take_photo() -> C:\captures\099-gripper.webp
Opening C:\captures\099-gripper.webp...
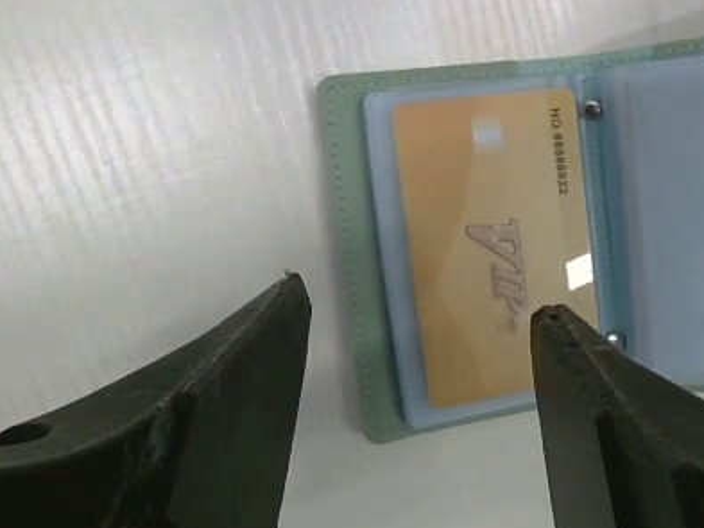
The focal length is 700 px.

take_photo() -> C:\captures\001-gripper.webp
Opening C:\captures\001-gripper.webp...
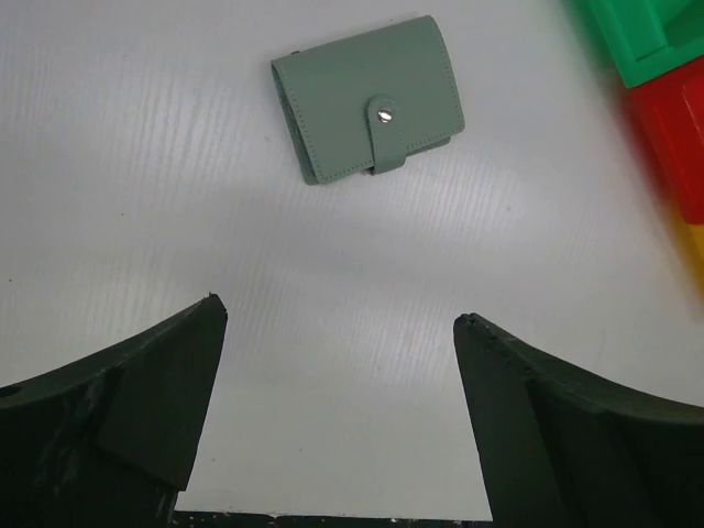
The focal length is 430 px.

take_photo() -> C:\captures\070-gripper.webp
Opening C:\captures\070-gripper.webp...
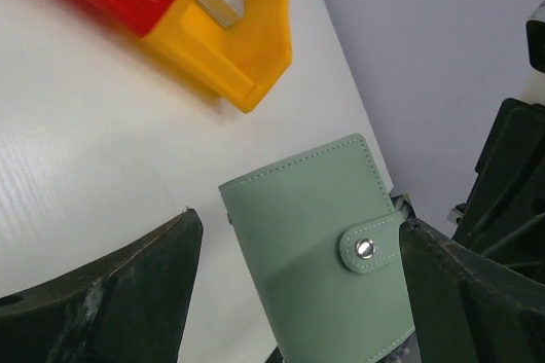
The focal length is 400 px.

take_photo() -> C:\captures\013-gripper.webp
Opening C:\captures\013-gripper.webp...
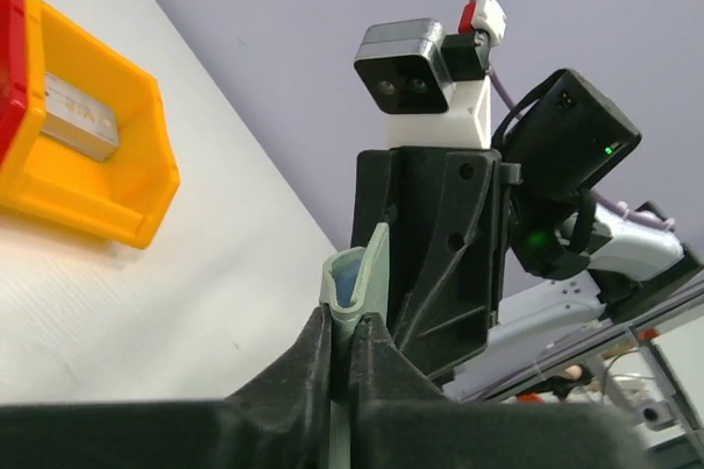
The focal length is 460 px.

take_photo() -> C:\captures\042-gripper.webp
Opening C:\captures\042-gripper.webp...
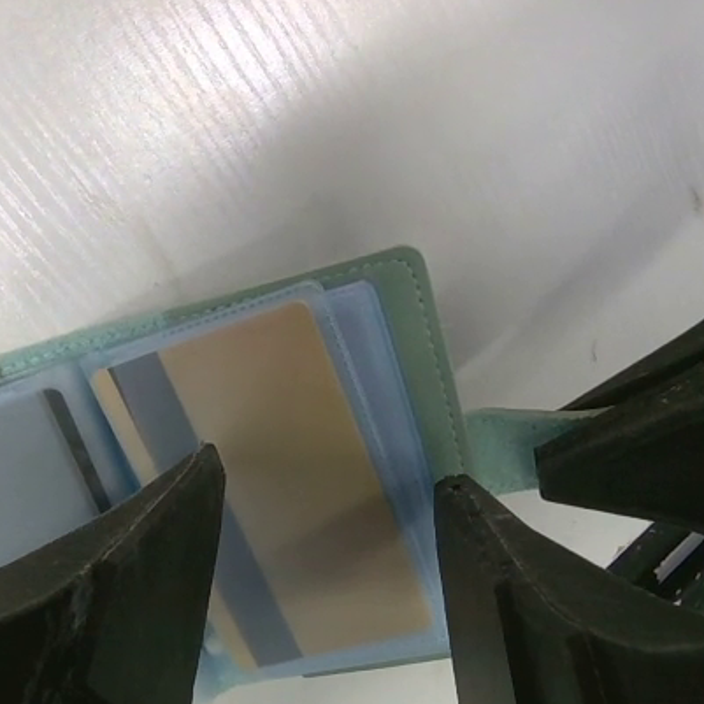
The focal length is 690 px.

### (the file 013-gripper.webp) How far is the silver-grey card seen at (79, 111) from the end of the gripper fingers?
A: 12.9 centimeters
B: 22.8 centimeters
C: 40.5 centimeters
C

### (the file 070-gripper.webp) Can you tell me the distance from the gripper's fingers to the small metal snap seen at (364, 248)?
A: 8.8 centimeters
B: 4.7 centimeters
B

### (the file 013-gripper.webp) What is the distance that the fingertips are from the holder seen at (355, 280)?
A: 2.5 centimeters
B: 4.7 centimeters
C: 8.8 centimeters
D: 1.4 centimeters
D

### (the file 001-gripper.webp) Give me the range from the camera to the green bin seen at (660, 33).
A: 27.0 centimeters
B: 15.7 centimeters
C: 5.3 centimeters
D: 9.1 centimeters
A

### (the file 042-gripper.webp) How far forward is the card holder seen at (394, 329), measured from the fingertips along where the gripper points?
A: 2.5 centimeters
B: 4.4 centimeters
A

